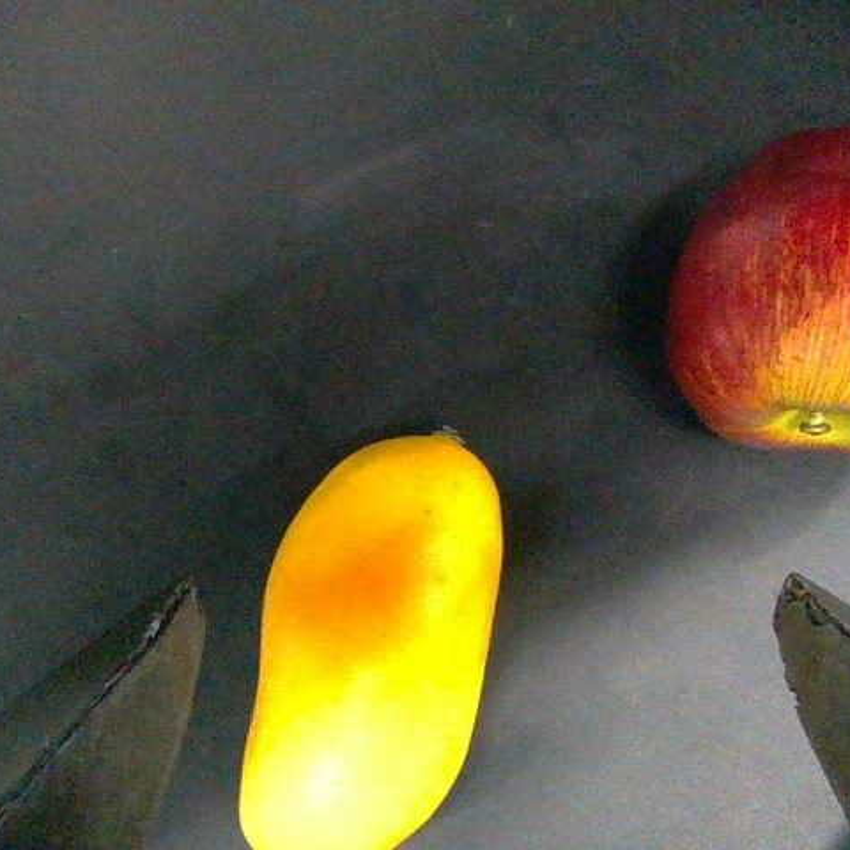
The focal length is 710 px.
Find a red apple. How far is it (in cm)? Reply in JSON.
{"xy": [826, 314], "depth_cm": 15.0}
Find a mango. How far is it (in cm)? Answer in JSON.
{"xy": [385, 576], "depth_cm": 17.0}
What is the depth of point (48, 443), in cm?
25.7
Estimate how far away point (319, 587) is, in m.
0.174
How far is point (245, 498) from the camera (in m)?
0.238
